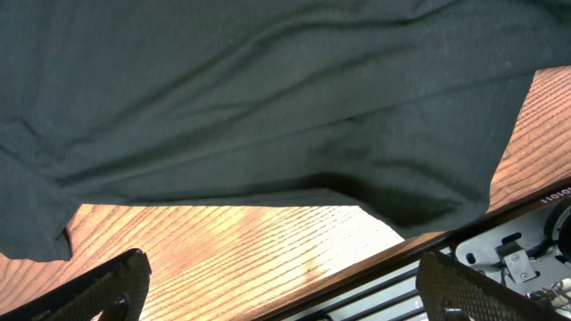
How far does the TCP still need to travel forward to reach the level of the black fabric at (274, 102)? 17.8 centimetres
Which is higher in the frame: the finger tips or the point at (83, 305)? the finger tips
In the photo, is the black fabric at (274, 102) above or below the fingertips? above
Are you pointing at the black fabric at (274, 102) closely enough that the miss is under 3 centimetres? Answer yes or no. yes
